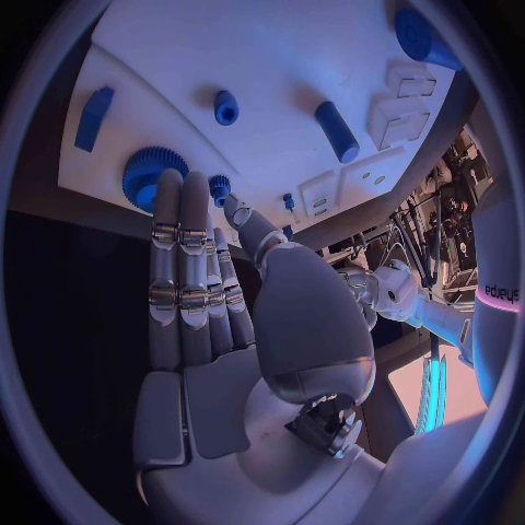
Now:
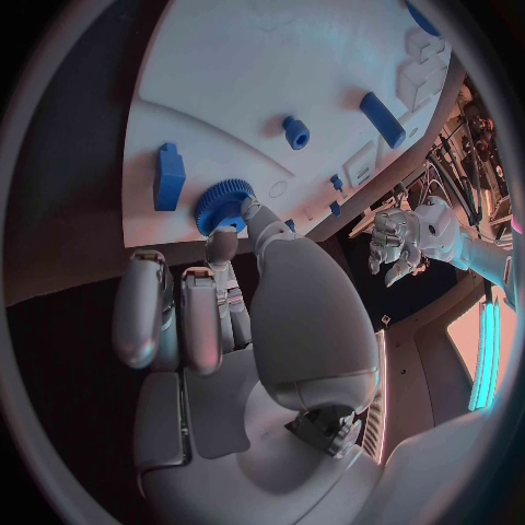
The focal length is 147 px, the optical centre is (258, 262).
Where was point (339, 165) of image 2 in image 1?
[294, 185]
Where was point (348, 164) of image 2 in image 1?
[304, 187]
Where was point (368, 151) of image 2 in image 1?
[326, 179]
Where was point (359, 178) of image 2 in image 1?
[315, 208]
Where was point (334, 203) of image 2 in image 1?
[287, 227]
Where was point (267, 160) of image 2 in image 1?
[205, 141]
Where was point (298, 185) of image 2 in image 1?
[242, 187]
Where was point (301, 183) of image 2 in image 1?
[246, 186]
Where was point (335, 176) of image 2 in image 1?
[288, 195]
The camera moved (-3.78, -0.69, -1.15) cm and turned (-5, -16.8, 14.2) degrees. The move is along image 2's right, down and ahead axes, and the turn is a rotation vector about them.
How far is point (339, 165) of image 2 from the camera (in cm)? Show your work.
Same point in image 1: (294, 185)
Lens distortion: too large to triangulate
Estimated depth ≈ 16.1 cm
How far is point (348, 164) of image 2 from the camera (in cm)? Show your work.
Same point in image 1: (304, 187)
Lens distortion: too large to triangulate
Estimated depth ≈ 16.1 cm
